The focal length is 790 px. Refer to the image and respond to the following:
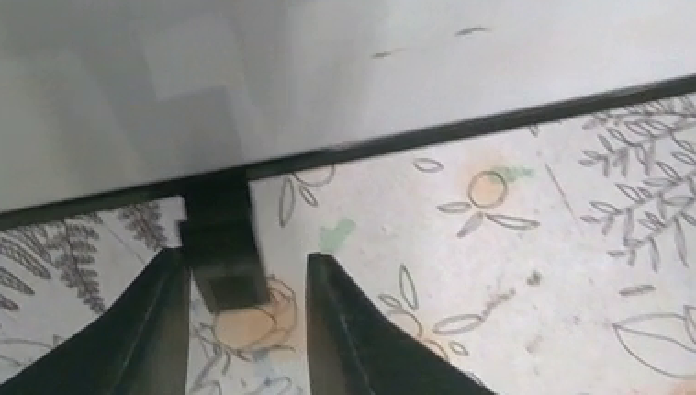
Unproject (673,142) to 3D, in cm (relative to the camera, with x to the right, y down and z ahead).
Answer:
(7.2, -1.2, 18.4)

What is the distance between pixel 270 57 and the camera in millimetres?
112

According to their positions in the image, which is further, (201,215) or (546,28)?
(201,215)

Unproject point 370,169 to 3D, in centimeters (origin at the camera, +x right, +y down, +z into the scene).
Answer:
(0.4, -0.6, 17.3)

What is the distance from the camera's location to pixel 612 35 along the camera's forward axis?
130mm

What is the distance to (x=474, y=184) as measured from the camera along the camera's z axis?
17.7cm

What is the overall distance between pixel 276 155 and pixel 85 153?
37mm

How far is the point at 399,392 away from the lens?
0.085m

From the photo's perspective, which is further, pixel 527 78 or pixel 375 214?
pixel 375 214

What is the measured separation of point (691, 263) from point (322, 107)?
0.341 feet

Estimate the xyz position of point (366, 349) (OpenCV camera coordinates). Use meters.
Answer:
(0.002, 0.018, 0.097)

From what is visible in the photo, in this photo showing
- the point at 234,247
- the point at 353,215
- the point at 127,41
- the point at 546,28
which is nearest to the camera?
the point at 127,41

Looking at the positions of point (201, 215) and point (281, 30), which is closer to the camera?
point (281, 30)

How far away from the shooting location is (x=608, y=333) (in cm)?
18.7

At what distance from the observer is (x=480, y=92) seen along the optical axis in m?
0.139

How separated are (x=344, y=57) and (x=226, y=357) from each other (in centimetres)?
8.2

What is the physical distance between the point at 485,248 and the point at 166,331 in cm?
9.1

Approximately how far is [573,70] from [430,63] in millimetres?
30

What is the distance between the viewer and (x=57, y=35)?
0.095 m

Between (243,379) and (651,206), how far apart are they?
9.9 cm

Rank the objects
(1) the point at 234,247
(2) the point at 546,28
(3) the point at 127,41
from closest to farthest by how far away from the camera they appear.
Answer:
1. (3) the point at 127,41
2. (2) the point at 546,28
3. (1) the point at 234,247

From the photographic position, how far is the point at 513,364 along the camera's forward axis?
0.184 m

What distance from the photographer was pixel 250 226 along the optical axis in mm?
155
